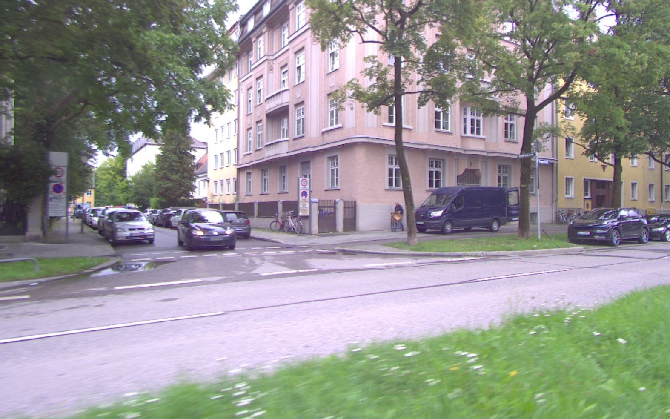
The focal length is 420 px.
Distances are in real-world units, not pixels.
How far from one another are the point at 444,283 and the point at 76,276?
863 centimetres

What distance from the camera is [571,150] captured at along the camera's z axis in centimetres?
3583

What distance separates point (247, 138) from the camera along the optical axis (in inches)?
1486

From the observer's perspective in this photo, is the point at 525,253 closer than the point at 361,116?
Yes

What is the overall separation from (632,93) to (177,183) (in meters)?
43.3

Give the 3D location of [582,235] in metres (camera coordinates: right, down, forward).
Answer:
(11.00, 1.10, 19.33)

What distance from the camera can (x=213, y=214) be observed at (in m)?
16.7

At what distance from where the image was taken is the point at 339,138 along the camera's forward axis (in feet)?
79.5

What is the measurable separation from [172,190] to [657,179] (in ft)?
172

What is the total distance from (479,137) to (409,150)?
6145 millimetres

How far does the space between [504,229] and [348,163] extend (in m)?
9.26

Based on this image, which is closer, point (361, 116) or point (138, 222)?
point (138, 222)

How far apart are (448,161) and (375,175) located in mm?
6169

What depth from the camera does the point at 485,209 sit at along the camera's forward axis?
23593 mm

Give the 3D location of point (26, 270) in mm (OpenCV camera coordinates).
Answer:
(-6566, 1254, 8601)

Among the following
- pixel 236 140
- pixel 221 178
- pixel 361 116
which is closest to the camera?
pixel 361 116

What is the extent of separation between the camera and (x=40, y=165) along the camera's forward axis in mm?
14747

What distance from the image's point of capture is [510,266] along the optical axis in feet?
35.0

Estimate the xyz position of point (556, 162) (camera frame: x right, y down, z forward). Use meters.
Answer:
(17.78, -3.63, 34.62)

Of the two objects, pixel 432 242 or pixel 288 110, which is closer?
pixel 432 242

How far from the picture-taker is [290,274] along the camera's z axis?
9275 mm

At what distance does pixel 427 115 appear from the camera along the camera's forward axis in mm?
25677

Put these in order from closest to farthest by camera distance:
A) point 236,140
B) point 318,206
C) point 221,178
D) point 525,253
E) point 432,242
point 525,253 → point 432,242 → point 318,206 → point 236,140 → point 221,178
